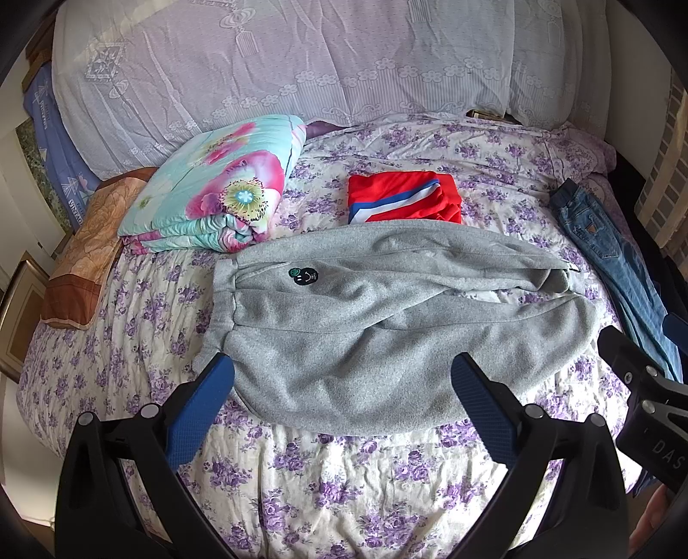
The estimated depth of the spot at x=468, y=219 from the camera is 49.5cm.
Relative to the camera, the spot at x=218, y=239 sits at a depth of 47.8cm.
Depth comparison of the spot at x=284, y=335 and the spot at x=315, y=68: the farther is the spot at x=315, y=68.
The spot at x=296, y=377 sits 34.2cm from the camera.
Measured point to point, the spot at x=468, y=219 and the spot at x=281, y=268 are 38.3cm apart.
The distance between the camera and the spot at x=323, y=373 comes out to 34.3cm.
The camera depth at the spot at x=281, y=268 is 43.1cm.
